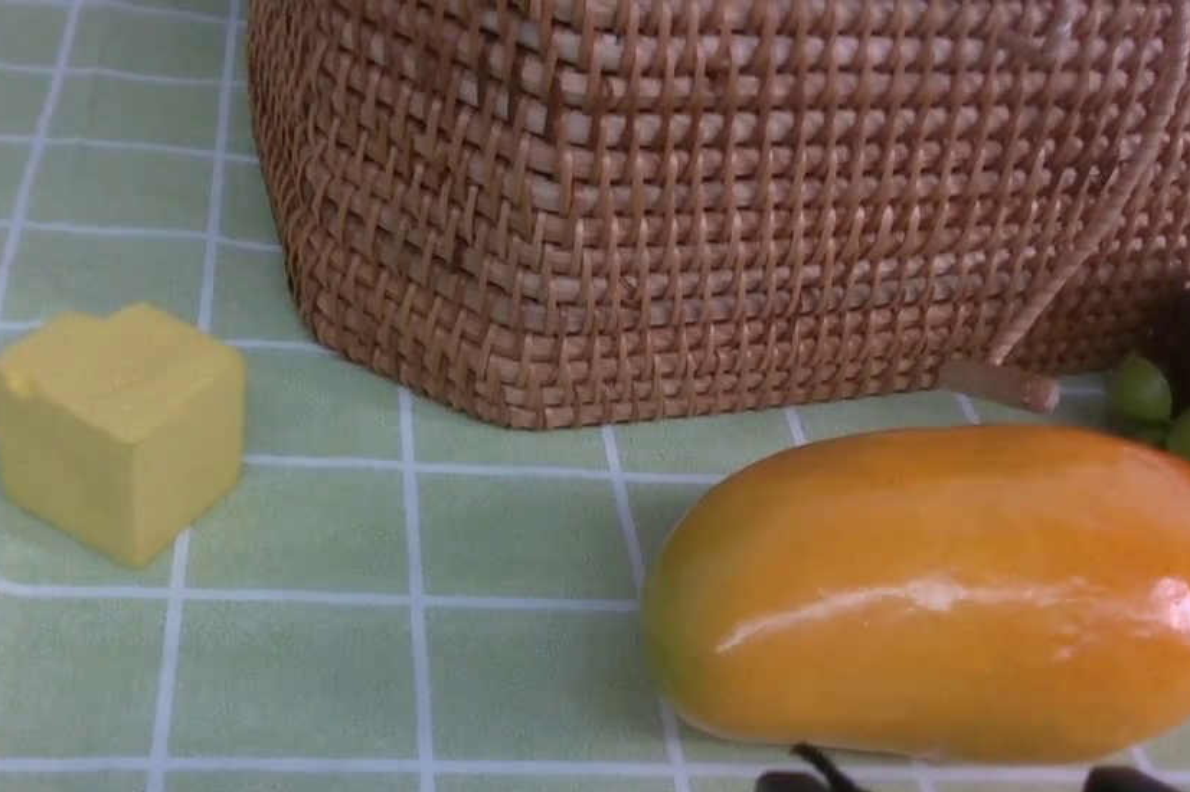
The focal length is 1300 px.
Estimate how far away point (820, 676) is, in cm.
21.2
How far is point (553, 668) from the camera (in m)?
0.252
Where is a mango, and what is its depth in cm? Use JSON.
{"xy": [971, 592], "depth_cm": 21.2}
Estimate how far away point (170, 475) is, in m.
0.248
